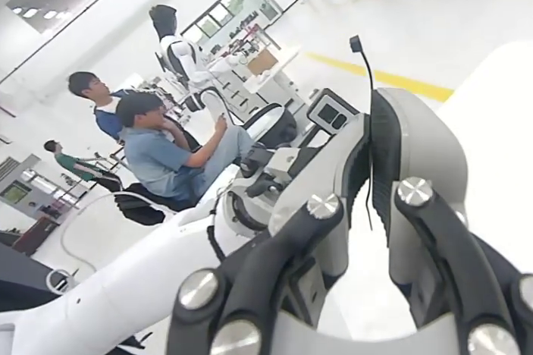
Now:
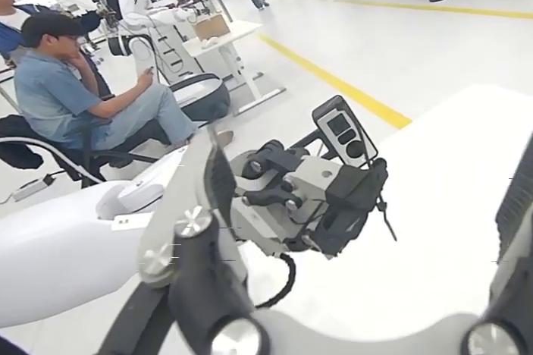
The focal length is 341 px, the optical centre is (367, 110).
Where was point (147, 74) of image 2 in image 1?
[221, 120]
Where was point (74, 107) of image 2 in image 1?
[174, 164]
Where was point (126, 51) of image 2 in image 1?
[201, 106]
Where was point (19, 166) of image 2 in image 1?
[149, 223]
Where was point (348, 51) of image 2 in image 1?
[390, 43]
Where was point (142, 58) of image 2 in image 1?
[214, 108]
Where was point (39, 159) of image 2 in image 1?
[161, 214]
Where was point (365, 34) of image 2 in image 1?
[402, 21]
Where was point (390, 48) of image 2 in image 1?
[430, 27]
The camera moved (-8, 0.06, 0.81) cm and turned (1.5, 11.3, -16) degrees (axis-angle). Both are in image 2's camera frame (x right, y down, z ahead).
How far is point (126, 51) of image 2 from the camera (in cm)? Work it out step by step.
Same point in image 1: (201, 106)
Lens distortion: small
Without the rotation = (201, 106) rotated by (-1.5, -11.3, 16) degrees = (117, 53)
Disparity in x = 117 - 126 = -9 px, too small to triangulate
Depth by eye ≈ 258.9 cm
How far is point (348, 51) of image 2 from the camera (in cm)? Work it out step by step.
Same point in image 1: (390, 43)
Lens distortion: small
Without the rotation = (390, 43) rotated by (-1.5, -11.3, 16) degrees = (340, 52)
Disparity in x = 340 - 348 = -8 px, too small to triangulate
Depth by eye ≈ 322.6 cm
